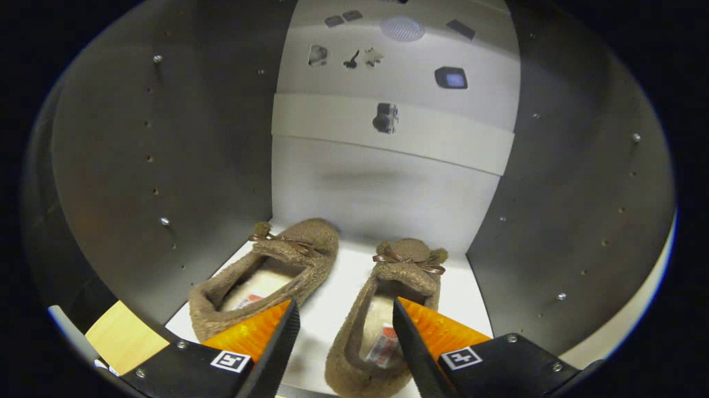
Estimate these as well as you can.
Range to the pale white back panel at (383, 188)?
Options: 0.61 m | 0.32 m
0.32 m

Range to pixel (270, 65)?
Options: 0.26 m | 0.51 m
0.26 m

Range to the white cabinet shelf at (327, 305)?
Options: 0.52 m | 0.20 m | 0.83 m | 0.33 m
0.20 m

Range to pixel (467, 355)?
Options: 0.08 m | 0.06 m
0.06 m

